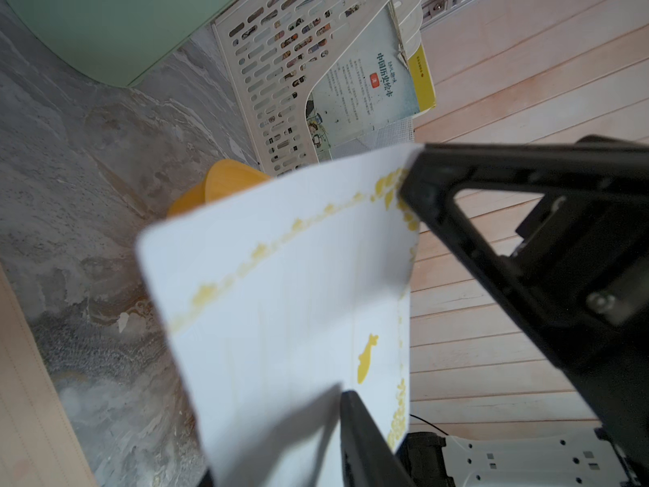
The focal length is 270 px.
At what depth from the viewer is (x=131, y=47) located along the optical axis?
182mm

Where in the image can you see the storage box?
(223, 181)

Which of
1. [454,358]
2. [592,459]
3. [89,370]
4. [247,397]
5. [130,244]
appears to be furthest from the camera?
[454,358]

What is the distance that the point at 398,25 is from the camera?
372mm

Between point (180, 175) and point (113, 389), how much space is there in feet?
0.573

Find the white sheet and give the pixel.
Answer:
[282, 316]

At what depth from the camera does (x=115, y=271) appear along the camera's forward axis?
17.7cm

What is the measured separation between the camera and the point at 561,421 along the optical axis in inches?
26.84

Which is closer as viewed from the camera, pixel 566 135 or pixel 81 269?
pixel 81 269

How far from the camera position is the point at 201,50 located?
33.4 centimetres

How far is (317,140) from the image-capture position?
403 mm

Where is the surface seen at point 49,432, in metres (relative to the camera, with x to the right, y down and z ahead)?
(-0.140, 0.090, 0.125)

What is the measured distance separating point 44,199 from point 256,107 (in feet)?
0.935

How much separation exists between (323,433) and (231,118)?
1.199 feet

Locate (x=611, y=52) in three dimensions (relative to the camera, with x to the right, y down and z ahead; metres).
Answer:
(0.542, -0.341, 0.573)

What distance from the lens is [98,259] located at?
0.169 m

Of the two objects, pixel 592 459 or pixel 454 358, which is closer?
pixel 592 459

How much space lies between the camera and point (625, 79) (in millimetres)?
574

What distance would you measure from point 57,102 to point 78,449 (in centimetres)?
20.0
